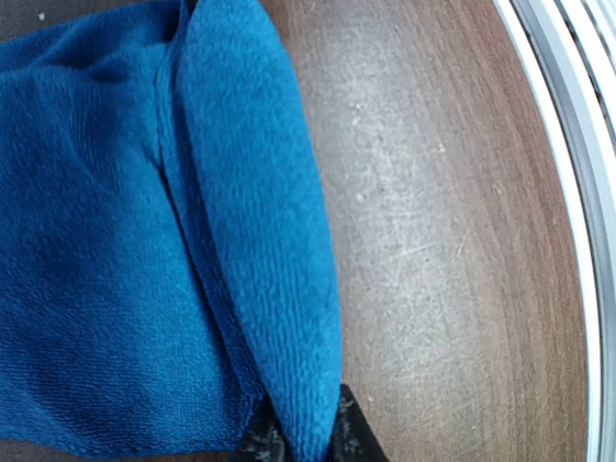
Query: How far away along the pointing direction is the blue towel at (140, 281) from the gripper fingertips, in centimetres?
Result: 1.5 centimetres.
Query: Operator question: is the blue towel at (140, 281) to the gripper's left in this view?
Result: Yes.
